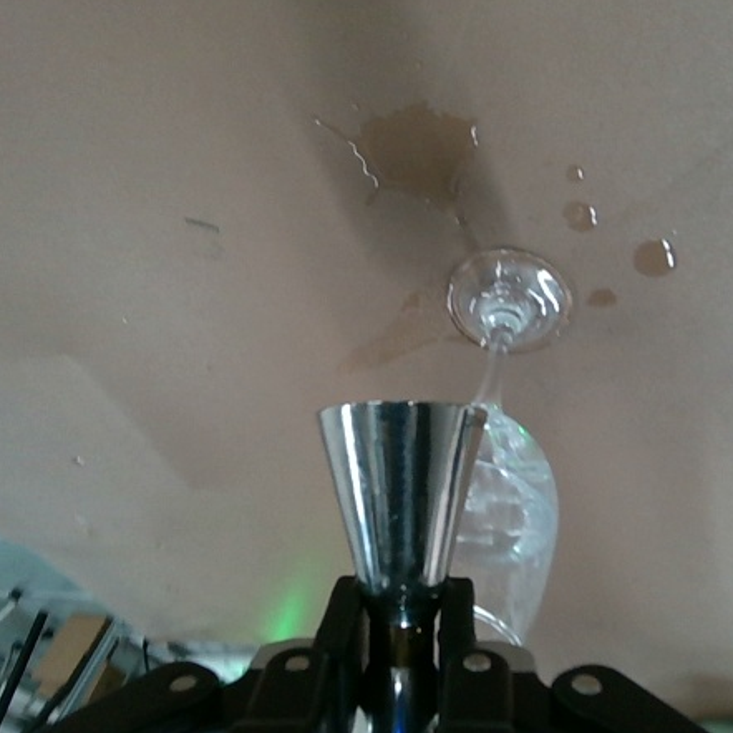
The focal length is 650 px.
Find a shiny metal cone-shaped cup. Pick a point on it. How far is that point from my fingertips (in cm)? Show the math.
Where the fingertips would meet: pixel (402, 639), depth ≈ 16.4 cm
Shiny metal cone-shaped cup: pixel (398, 455), depth ≈ 13.6 cm
Forward = object depth - fingertip depth = 13.6 - 16.4 = -2.8 cm
Right of the fingertips ≈ 0.1 cm
Down from the fingertips ≈ -5.0 cm
Total distance = √(forward² + right² + down²) = √((-2.8)² + 0.1² + (-5.0)²) = 5.7 cm
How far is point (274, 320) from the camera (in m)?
0.403
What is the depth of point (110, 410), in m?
0.511
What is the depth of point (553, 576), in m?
0.552
